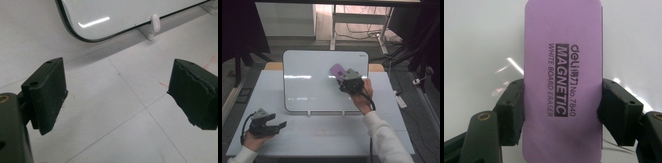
How far is the spot at pixel (540, 68) from me, looking through this camera? (Unit: m)
=> Estimated at 0.089 meters.
At what distance from the camera does the spot at pixel (504, 125) appear? (Unit: m)
=> Somewhere near 0.067 meters.
Estimate the real-world distance between the spot at pixel (537, 64) and the spot at pixel (504, 125). (Unit: m)
=> I'd say 0.039 meters.
Camera-to-spot at pixel (511, 132) range? (Unit: m)
=> It's roughly 0.068 meters from the lens.
